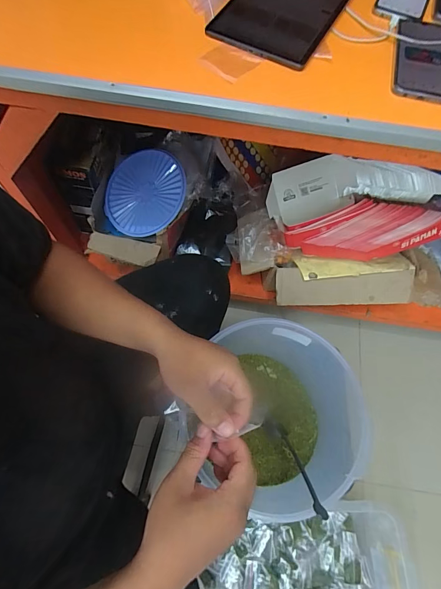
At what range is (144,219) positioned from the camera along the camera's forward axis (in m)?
0.95

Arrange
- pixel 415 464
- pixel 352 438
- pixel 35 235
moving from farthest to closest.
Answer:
pixel 415 464 > pixel 352 438 > pixel 35 235

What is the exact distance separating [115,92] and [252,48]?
21.6cm

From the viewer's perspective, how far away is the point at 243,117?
0.46 m

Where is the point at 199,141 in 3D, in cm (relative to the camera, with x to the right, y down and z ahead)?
(-6.4, -46.1, 99.4)

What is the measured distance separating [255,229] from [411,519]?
42.35 inches

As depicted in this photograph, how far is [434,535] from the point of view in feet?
3.66

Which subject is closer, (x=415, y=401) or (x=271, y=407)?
(x=271, y=407)

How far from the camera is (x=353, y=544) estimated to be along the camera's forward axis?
0.97 metres

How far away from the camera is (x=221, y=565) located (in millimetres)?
914

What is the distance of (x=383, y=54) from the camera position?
512 millimetres

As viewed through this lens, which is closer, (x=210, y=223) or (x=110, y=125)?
(x=110, y=125)

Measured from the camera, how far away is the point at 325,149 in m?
0.49

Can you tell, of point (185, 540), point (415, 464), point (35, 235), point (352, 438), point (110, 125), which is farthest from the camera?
point (415, 464)

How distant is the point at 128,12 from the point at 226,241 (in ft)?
1.97

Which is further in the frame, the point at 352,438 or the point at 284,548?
the point at 284,548

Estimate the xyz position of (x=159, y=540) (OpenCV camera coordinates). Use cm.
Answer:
(-5.4, 21.4, 29.6)

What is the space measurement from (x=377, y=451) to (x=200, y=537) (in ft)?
3.91

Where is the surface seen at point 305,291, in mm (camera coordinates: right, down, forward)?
(241, -11, 954)

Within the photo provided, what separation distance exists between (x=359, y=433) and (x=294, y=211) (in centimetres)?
70.8

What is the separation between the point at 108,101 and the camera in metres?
0.47

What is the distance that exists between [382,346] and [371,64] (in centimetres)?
106.6

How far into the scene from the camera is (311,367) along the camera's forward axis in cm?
56.5
